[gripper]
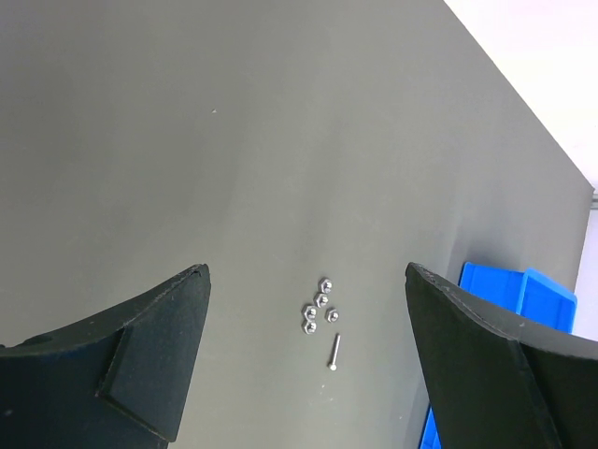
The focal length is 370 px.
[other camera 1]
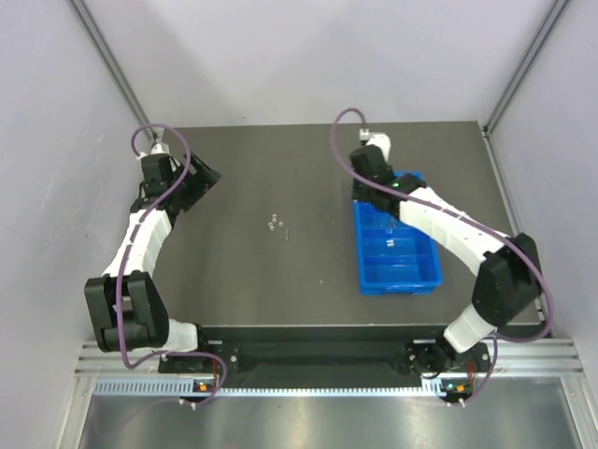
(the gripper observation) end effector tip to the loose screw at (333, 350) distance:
25.7 cm
